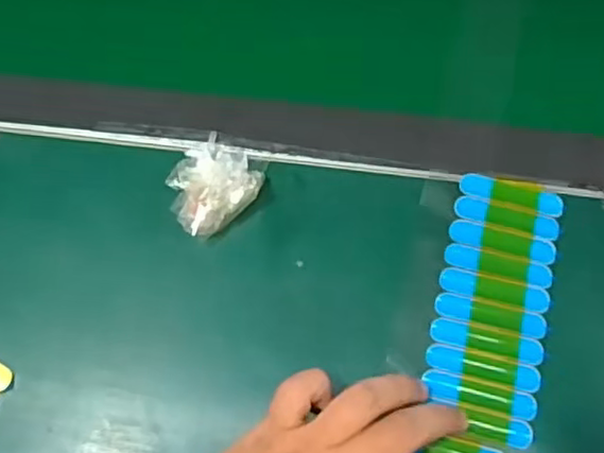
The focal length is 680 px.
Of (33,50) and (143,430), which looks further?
(33,50)

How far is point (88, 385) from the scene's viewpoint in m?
0.384

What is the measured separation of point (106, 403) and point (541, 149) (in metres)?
0.314

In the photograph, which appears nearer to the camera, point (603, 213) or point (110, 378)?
point (110, 378)

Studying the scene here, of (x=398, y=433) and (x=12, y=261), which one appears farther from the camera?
(x=12, y=261)

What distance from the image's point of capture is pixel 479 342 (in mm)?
397

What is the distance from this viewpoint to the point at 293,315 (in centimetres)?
40.5

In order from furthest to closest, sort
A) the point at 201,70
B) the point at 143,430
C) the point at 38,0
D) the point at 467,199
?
1. the point at 201,70
2. the point at 38,0
3. the point at 467,199
4. the point at 143,430

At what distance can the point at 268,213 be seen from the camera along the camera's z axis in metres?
0.427

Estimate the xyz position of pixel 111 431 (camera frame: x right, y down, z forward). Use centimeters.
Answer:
(-10.8, 11.6, 37.6)

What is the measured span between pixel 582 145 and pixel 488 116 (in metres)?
0.061

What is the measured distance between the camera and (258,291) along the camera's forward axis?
1.347ft

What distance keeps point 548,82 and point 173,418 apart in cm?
32.4

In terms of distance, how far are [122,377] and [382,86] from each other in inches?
22.80

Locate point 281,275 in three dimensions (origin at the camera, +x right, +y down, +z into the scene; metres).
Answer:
(-0.013, 0.030, 0.413)

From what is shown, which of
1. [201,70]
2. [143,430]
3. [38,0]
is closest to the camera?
[143,430]

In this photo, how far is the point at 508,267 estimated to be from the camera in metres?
0.417

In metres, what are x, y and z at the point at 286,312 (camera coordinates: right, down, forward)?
(-0.010, 0.052, 0.406)

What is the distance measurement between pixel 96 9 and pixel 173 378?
1.470ft

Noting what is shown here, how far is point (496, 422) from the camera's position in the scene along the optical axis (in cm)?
37.6

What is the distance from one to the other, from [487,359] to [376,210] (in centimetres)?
10.8

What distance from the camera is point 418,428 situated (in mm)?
340

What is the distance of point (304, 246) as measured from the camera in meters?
0.417
